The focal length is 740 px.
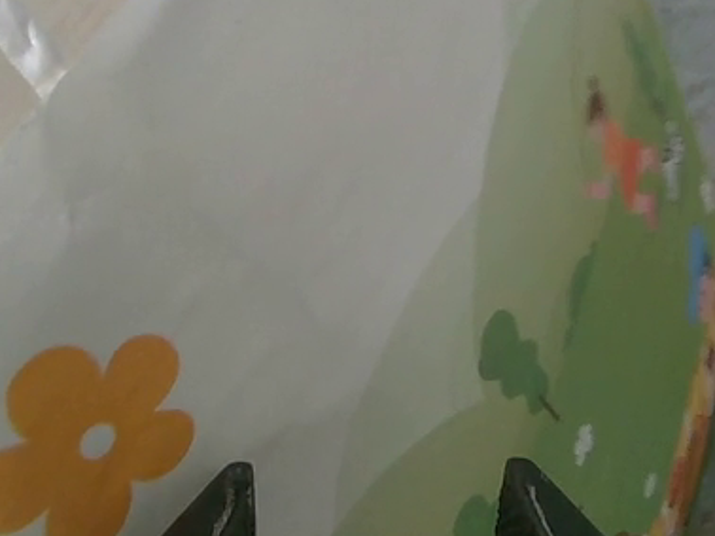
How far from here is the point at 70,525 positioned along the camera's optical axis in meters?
0.09

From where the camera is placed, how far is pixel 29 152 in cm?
7.7

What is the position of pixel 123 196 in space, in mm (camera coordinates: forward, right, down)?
(86, -27, -8)

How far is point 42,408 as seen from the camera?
0.269ft

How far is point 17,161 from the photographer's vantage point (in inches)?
3.00

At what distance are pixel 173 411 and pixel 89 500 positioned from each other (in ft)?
0.05

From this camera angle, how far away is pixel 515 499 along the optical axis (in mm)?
84

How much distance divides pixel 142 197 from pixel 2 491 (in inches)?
1.39

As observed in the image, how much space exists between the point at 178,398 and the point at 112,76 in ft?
0.13

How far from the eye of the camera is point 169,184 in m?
0.09

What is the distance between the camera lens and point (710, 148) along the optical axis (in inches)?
14.10

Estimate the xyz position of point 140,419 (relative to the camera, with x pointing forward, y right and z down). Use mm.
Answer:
(91, -26, 18)

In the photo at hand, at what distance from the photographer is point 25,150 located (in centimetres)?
7.6

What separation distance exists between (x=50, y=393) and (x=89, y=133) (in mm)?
29

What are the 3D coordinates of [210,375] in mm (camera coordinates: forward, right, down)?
(98, -19, 14)

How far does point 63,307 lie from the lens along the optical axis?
82 mm
